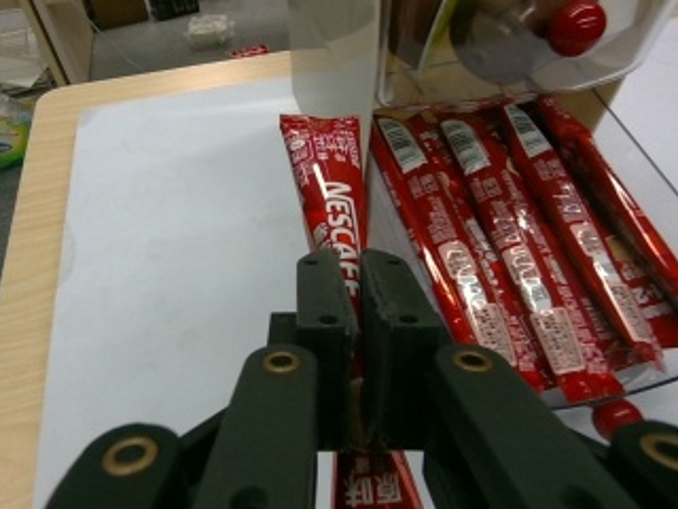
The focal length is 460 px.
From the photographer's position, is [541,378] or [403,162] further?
[403,162]

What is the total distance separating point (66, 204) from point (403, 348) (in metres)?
0.291

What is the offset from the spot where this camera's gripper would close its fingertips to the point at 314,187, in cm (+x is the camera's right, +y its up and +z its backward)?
(-0.9, 2.6, -1.0)

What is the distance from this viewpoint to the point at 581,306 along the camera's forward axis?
0.192 m

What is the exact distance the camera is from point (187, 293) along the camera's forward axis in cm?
25.0

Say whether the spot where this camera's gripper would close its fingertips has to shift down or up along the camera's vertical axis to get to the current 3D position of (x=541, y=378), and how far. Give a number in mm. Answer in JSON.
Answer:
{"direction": "down", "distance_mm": 39}

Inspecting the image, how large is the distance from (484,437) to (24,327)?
0.280 meters

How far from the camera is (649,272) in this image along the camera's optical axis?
204mm

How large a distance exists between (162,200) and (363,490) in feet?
0.840

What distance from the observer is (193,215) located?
0.288 meters

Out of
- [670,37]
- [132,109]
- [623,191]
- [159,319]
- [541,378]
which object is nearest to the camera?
[541,378]

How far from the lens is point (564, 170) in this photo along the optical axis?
22.2cm

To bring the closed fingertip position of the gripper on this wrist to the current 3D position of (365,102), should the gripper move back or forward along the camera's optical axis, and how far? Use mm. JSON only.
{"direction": "forward", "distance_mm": 75}

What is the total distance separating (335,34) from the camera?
20.9 cm

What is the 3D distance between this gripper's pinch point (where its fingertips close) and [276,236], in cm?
17.1

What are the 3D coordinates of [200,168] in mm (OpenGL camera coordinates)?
(-98, 60, -317)

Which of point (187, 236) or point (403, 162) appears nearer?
point (403, 162)

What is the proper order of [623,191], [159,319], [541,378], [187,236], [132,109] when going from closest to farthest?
[541,378], [623,191], [159,319], [187,236], [132,109]

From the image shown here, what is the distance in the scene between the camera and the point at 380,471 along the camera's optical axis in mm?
86

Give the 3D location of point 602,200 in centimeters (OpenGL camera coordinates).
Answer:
(11.9, 2.5, -21.5)

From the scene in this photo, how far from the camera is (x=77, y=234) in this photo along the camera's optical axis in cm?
27.5

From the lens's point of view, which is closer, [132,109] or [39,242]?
[39,242]

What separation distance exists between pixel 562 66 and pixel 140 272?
233mm

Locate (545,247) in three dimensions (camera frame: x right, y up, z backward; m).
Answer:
(0.088, 0.003, -0.202)

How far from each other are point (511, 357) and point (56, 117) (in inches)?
16.09

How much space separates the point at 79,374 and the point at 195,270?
80 mm

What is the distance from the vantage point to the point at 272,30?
70.09 inches
